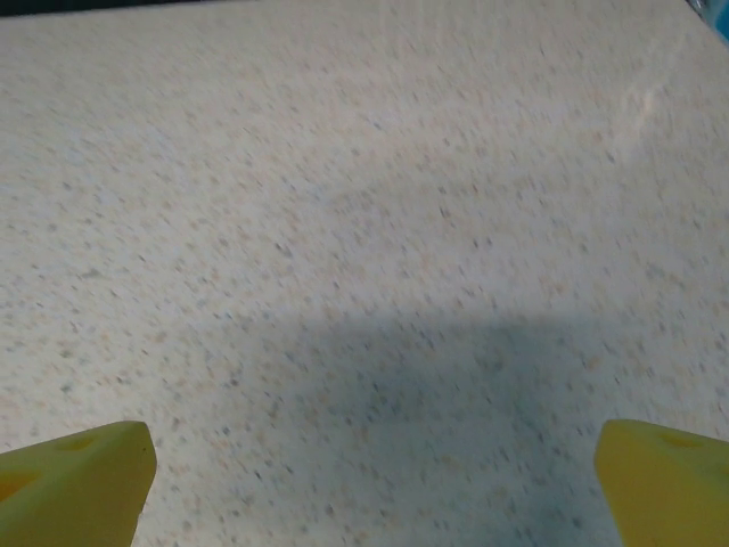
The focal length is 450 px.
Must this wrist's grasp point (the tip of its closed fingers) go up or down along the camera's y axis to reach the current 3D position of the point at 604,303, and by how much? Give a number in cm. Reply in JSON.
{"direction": "up", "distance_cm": 2.3}

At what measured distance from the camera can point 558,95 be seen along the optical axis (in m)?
0.283

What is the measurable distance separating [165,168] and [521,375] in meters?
0.228

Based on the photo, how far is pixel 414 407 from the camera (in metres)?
0.179

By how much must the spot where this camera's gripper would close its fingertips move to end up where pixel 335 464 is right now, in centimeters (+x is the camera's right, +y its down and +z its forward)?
(-1.3, 3.6, 7.5)

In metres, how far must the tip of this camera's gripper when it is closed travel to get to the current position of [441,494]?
0.084

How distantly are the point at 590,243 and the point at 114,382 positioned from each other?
0.753ft

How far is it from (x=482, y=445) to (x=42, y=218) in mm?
260

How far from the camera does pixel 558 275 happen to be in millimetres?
209

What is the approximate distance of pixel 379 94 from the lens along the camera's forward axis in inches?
11.57

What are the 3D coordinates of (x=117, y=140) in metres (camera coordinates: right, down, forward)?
(-0.159, -0.088, 0.283)

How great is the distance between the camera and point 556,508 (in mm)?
156

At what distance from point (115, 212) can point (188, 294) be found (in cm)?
7.9

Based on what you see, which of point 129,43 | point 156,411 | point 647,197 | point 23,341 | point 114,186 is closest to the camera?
point 156,411

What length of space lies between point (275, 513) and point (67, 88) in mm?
331

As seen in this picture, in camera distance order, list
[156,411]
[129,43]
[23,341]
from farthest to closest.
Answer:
[129,43] → [23,341] → [156,411]

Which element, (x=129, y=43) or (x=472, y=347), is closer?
(x=472, y=347)

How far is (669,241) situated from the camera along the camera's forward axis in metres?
0.216

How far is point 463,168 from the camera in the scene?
0.825ft

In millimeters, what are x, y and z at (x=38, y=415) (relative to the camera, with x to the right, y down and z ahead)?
(-138, 58, 186)

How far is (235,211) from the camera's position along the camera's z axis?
0.799 feet

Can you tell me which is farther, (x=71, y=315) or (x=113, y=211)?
(x=113, y=211)

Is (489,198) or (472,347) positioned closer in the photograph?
(472,347)

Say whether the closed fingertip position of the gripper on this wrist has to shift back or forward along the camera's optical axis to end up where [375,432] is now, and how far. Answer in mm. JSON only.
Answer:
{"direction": "forward", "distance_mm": 81}

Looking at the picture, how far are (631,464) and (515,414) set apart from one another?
0.096 meters

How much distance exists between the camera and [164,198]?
252 millimetres

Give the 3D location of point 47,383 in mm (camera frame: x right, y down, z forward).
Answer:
(-140, 46, 194)
